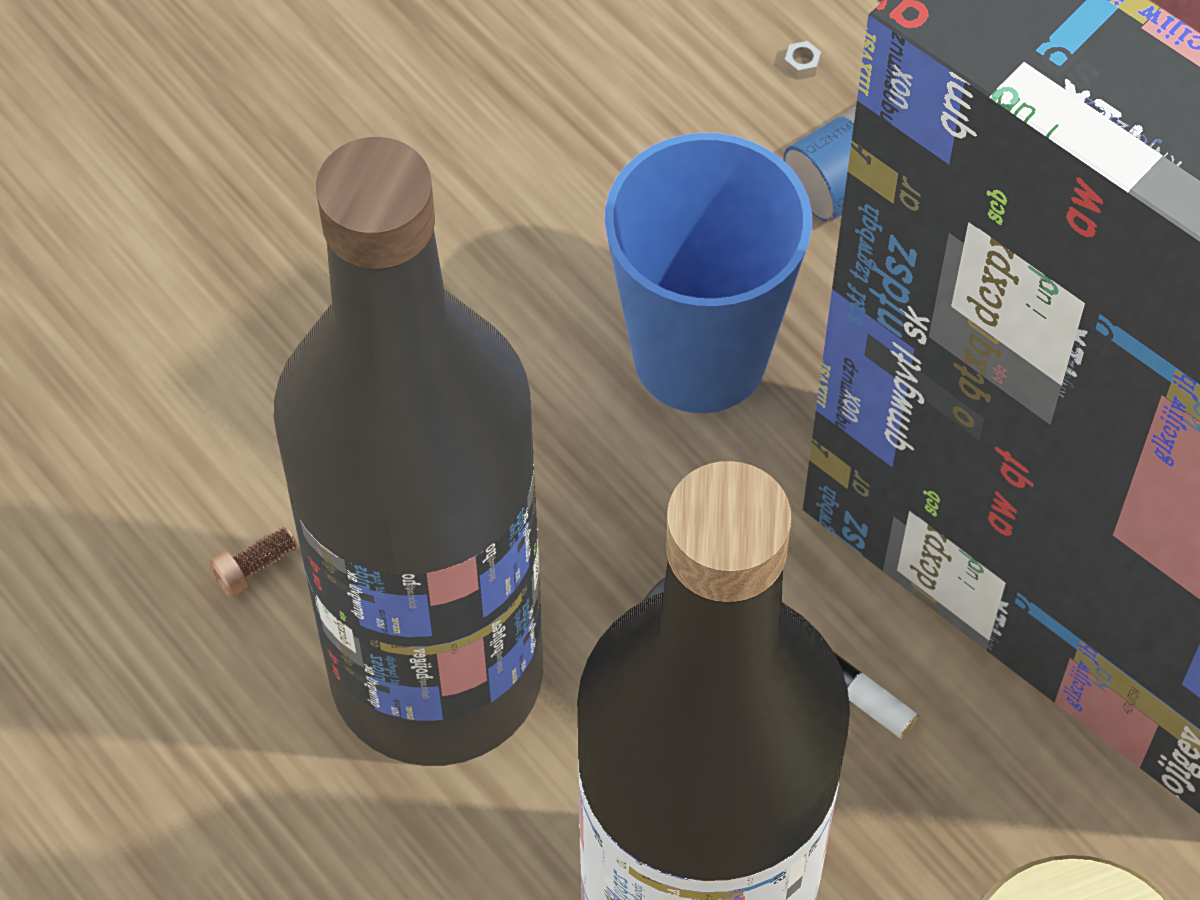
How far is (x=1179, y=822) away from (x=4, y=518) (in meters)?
0.432

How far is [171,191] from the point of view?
1.083m

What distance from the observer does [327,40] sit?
1.118 metres

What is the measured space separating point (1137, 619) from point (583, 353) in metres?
0.254

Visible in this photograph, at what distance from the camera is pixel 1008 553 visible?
3.026 feet

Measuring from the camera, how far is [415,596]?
84.9 centimetres

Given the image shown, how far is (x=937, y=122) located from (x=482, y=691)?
26.4 cm

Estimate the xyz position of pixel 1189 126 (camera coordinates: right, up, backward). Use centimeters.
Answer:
(15.7, 8.6, -74.0)

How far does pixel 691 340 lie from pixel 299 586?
16.7cm

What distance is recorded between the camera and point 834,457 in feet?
3.166

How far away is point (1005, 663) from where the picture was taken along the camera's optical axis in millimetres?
983

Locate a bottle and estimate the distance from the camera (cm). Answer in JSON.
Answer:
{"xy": [411, 479], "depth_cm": 79.5}

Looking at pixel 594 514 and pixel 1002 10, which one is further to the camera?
pixel 594 514

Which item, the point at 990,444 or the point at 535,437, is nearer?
the point at 990,444

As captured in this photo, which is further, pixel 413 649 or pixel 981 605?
pixel 981 605

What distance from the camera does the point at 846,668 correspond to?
0.973 m

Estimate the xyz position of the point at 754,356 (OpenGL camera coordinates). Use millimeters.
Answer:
(56, 34, -1002)

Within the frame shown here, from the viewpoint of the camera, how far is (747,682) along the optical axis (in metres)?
0.724

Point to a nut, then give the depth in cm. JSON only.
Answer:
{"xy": [805, 52], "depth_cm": 111.0}
